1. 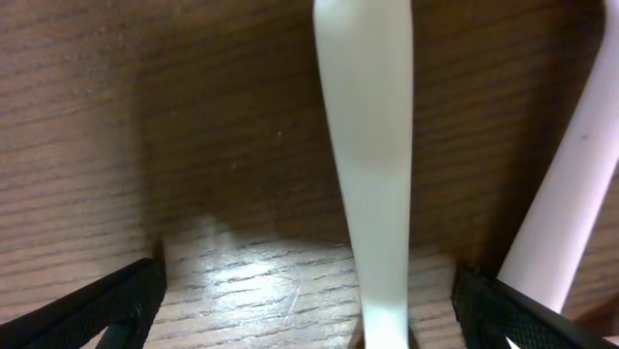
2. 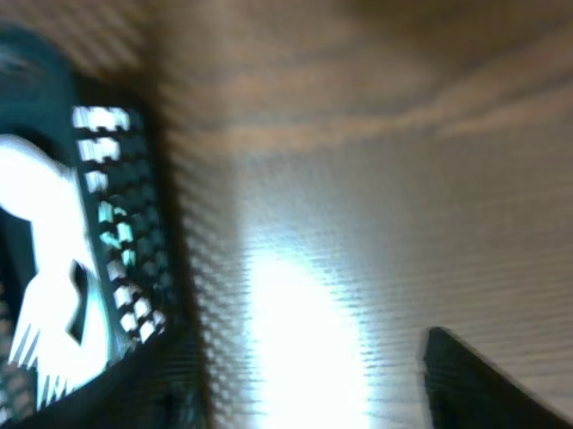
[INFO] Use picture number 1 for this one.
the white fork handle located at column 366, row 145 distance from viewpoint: 0.08m
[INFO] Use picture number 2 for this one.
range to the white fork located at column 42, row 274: 0.23m
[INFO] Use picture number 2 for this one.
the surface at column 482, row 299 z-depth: 0.21m
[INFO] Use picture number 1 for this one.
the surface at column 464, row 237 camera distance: 0.09m
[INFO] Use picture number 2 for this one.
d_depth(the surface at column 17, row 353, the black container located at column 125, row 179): 0.05m
